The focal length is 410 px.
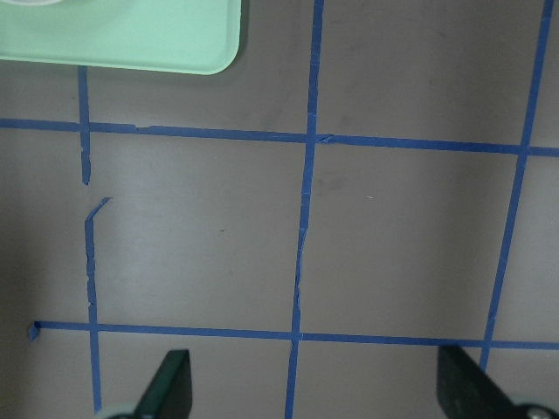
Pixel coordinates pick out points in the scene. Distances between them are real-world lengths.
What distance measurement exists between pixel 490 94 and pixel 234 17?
0.28m

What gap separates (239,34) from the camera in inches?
16.25

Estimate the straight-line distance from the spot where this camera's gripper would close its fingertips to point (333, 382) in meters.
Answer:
0.38

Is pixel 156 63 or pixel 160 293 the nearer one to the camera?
pixel 156 63

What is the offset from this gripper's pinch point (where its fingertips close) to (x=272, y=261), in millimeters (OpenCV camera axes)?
(-22, 1, 308)

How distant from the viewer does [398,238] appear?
1.526ft

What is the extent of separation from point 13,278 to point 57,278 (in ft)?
0.17

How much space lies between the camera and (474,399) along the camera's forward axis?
0.382 feet

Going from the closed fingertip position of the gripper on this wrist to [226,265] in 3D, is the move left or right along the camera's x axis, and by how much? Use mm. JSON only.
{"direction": "left", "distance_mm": 75}

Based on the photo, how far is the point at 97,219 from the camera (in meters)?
0.45

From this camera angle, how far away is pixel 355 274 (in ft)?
1.55

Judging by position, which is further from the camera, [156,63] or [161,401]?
[156,63]

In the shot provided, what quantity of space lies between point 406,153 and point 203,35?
24.7 centimetres

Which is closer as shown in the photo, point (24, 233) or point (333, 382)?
point (24, 233)

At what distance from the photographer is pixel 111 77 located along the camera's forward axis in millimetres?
420

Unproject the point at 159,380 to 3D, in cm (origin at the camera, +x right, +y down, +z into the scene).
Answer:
(-3.7, 5.1, 12.3)

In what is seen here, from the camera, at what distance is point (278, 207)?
45.5cm

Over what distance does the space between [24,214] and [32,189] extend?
0.03 m

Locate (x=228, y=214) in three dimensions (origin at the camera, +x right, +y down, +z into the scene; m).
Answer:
(-0.059, 0.004, 0.455)

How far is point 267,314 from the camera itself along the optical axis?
1.587ft

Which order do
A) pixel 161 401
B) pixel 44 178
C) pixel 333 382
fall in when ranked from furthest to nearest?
pixel 333 382, pixel 44 178, pixel 161 401

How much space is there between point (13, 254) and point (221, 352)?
26.6cm

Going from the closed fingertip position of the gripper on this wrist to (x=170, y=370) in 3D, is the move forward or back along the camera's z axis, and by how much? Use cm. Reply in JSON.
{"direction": "back", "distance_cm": 3.2}

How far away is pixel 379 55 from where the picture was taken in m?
0.42

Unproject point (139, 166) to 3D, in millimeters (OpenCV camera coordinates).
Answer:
(-154, -49, 442)

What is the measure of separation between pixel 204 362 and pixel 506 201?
40.2 cm

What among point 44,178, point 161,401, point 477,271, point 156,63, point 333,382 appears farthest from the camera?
point 333,382
